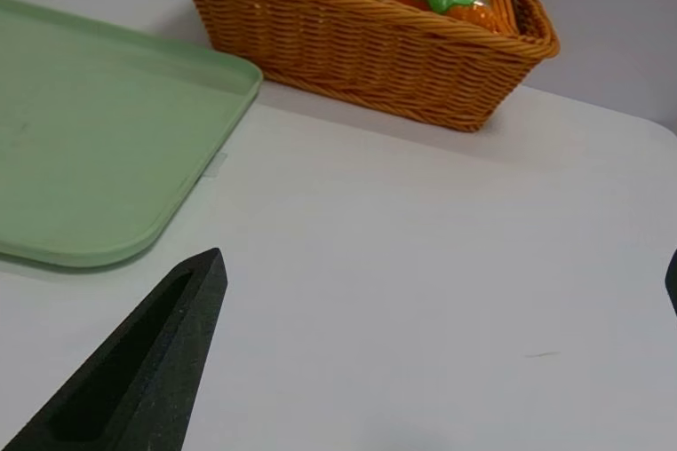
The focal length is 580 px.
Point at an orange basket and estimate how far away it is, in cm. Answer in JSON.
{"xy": [337, 42], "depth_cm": 42.0}
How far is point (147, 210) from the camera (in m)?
0.298
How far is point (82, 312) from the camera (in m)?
0.240
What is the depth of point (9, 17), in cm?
43.0
